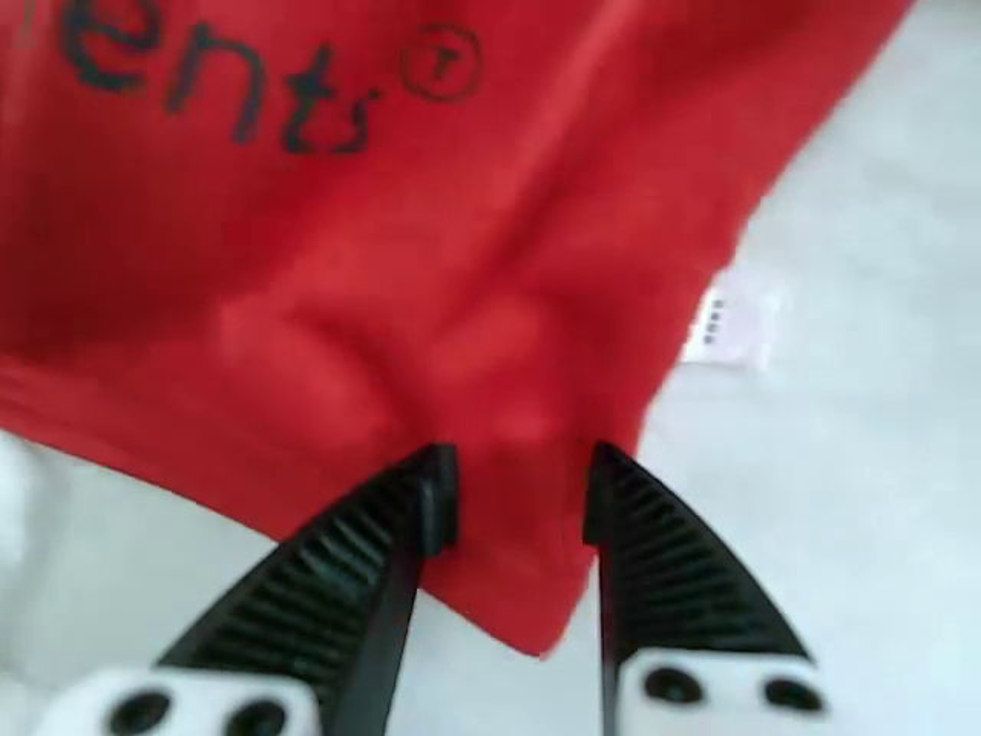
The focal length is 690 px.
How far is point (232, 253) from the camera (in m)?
0.129
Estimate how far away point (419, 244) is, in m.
0.125
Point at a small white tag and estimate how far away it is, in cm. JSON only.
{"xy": [733, 328], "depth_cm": 12.3}
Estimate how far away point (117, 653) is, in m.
0.169
